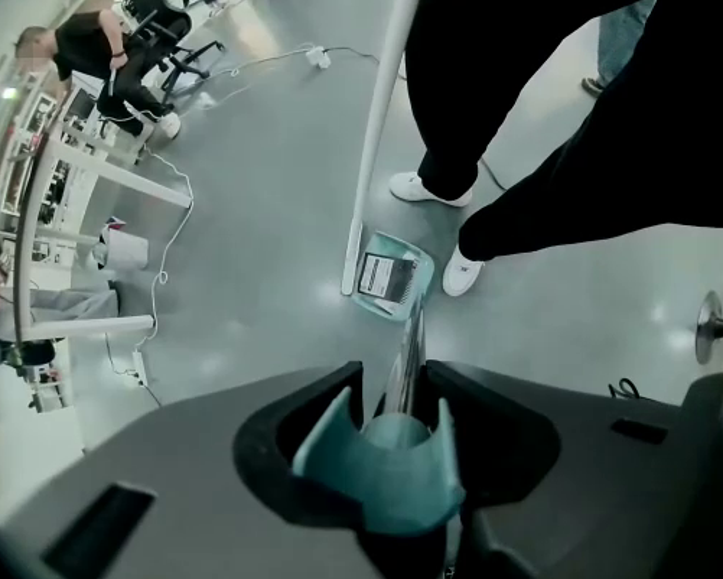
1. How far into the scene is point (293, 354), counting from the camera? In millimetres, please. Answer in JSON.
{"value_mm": 812}
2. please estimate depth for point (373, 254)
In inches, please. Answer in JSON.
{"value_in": 28.9}
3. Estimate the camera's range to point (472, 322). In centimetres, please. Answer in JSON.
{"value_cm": 65.7}
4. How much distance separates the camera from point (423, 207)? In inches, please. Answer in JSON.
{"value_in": 27.4}
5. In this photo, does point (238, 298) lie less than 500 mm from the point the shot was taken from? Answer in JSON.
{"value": false}
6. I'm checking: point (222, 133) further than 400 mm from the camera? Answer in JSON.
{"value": true}
